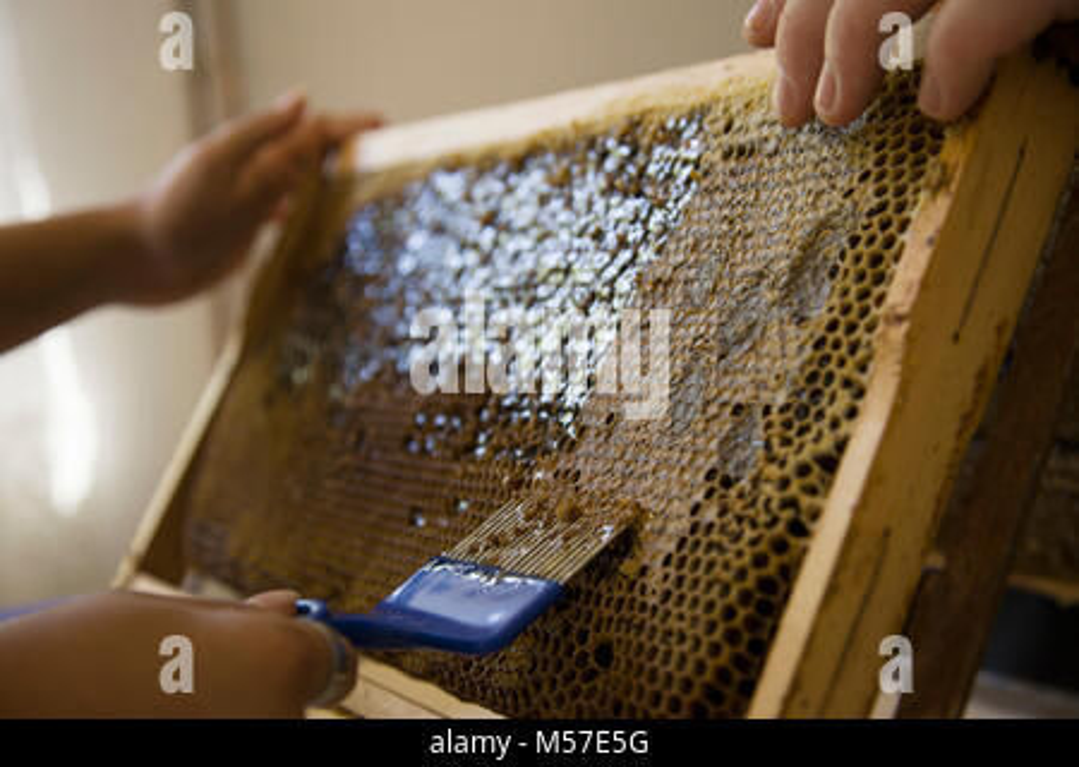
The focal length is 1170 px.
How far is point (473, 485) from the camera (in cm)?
43.3
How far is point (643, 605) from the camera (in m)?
0.378
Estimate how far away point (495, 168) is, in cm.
50.6
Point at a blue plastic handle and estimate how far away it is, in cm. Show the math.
Position in the image: (447, 610)
Edge pixels: (298, 614), (562, 593)
Span in the image = √((562 - 298)² + (614 - 593)²) = 265 px
Actual span ≈ 8.5 cm
Distance from the camera = focal length × actual span / span in the image = 1170 × 8.5 / 265 = 37.5 cm
